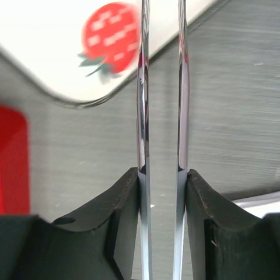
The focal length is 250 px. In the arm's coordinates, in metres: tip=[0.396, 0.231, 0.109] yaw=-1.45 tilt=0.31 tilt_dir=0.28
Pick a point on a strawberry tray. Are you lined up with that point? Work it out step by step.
Strawberry tray: pixel (28, 41)
Where the gripper would land: (168, 106)
Offset right in the picture ≈ -0.110 m
Offset up in the picture ≈ 0.059 m
Picture right, in the arm's axes = (cos(yaw), sin(yaw)) = (cos(-1.45), sin(-1.45)) = (0.121, -0.993)
Picture up, in the arm's axes = (-sin(yaw), cos(yaw)) = (0.993, 0.121)
Move = offset right × picture right + offset up × picture up = -0.110 × (0.121, -0.993) + 0.059 × (0.993, 0.121) = (0.045, 0.116) m
New position = tip + move = (0.396, 0.231) + (0.045, 0.116) = (0.441, 0.347) m
Length of the move = √(0.045² + 0.116²) = 0.124 m
Lined up (within 0.02 m)? 0.124 ≥ 0.02, so no
